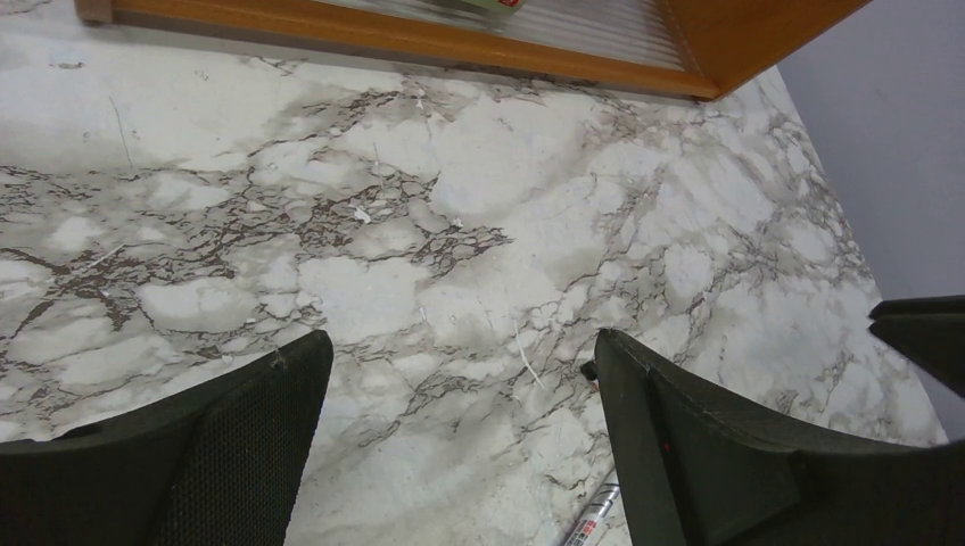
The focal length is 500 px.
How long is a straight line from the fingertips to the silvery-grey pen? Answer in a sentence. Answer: The distance separating the silvery-grey pen from the fingertips is 165 millimeters.
